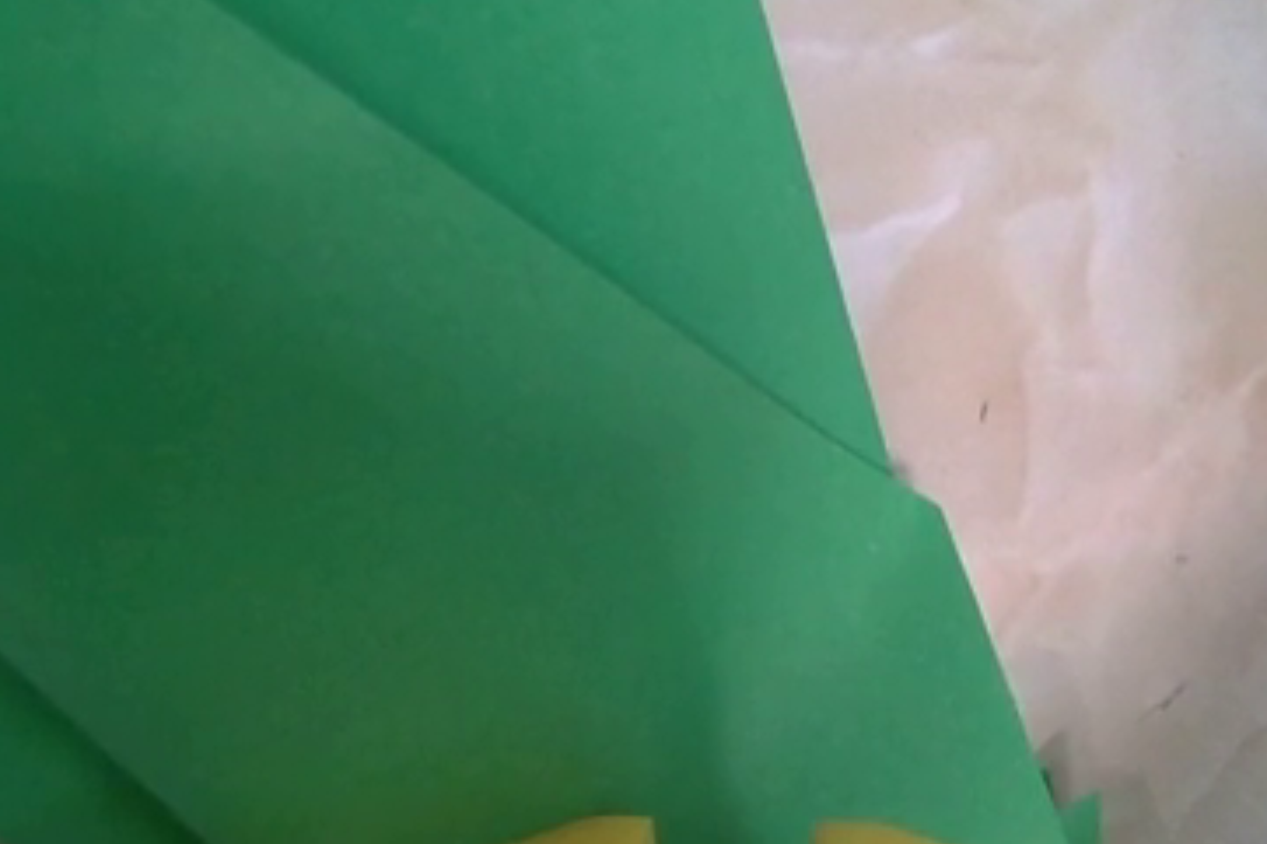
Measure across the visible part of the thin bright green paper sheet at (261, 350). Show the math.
Actual size ≈ 3.2 cm
Edge pixels: (20, 668), (414, 150)
Size in the image = √((414 − 20)² + (668 − 150)²) = 651 px
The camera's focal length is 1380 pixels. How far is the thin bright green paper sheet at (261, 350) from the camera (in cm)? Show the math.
Depth = focal length × actual size ÷ size in the image = 1380 × 3.2 ÷ 651 = 6.8 cm
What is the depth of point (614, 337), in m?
0.082
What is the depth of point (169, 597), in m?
0.069
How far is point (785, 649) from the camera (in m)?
0.096
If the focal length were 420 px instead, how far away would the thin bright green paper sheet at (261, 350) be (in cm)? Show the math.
Depth = focal length × actual size ÷ size in the image = 420 × 3.2 ÷ 651 = 2.1 cm
